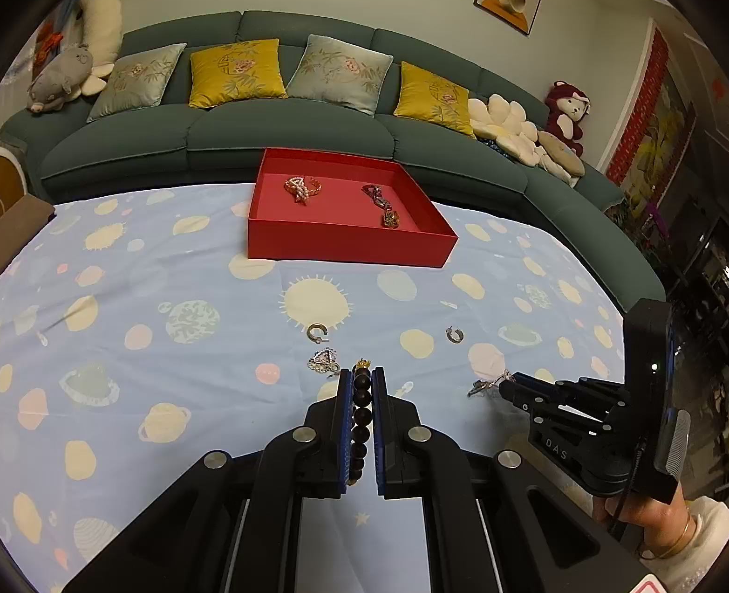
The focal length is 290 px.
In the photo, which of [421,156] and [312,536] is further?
[421,156]

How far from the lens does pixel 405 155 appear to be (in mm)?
933

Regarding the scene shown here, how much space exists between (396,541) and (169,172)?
107.8 cm

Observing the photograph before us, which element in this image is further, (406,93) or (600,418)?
(406,93)

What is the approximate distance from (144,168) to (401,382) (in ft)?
3.287

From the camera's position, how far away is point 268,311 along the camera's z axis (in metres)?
0.250

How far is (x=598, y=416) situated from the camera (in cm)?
15.3

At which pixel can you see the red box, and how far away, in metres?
(348, 244), 0.307 metres

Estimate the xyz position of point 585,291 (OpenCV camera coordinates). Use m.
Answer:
(0.447, -0.015, 0.460)

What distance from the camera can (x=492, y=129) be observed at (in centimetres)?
123.2

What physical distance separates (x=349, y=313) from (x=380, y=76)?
4.294 ft

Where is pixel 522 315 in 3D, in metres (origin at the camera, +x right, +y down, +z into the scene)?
(0.209, 0.024, 0.342)

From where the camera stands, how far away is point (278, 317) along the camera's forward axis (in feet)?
0.817

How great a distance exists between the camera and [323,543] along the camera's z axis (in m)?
0.130

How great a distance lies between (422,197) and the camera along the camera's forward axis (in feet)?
1.346

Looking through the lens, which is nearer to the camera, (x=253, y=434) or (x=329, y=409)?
(x=329, y=409)

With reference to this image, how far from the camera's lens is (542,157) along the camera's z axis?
1446 millimetres

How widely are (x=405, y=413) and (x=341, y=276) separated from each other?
0.747 feet
